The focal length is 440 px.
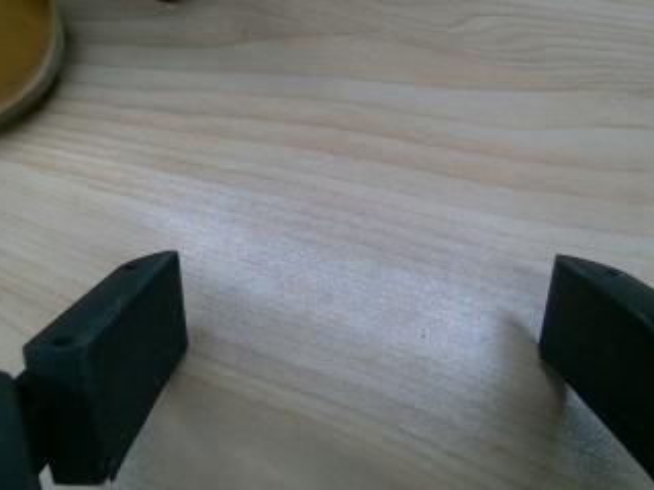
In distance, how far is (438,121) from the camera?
114mm

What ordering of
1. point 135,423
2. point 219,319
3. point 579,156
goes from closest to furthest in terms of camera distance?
point 135,423, point 219,319, point 579,156

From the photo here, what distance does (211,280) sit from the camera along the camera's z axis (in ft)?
0.301

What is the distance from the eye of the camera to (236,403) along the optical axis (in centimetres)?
8.1

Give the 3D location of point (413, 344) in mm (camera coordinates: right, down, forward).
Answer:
(17, 19, 86)

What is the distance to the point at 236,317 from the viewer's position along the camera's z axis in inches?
3.47

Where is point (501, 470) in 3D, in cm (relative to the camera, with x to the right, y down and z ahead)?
(3.0, 3.9, 7.6)

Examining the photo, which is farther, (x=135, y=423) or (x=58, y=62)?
(x=58, y=62)

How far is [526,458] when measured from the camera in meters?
0.077

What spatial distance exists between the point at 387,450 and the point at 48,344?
0.184 feet

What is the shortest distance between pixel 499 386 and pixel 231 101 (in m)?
0.092

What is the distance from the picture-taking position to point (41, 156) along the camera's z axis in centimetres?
10.7

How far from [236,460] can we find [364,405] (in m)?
0.024

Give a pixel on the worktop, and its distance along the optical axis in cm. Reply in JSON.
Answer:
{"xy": [424, 154], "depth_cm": 10.9}

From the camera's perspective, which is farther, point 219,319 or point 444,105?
point 444,105

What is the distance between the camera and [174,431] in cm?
7.8

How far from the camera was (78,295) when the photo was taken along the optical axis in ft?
0.295

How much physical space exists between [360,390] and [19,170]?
0.310 ft
